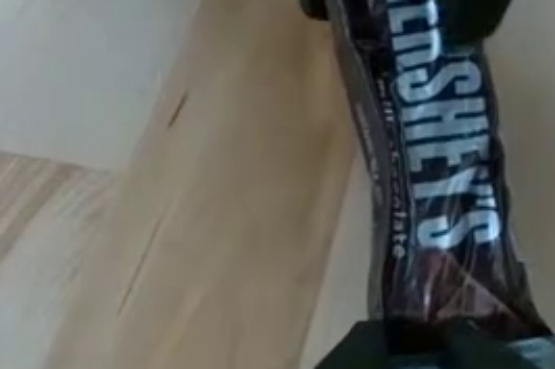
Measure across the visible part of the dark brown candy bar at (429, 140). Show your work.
Physical span ≈ 2.2 cm
Opposite edges: (366, 155), (497, 125)
Apparent span = √((497 - 366)² + (155 - 125)²) = 134 px
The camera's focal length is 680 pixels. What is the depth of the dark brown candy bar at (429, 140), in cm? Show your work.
Distance from the camera = focal length × physical span / apparent span = 680 × 2.2 / 134 = 11.2 cm
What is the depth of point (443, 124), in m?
0.110
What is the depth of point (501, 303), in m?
0.104
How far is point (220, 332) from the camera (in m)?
0.110
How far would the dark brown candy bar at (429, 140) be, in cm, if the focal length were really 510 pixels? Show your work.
Distance from the camera = focal length × physical span / apparent span = 510 × 2.2 / 134 = 8.4 cm
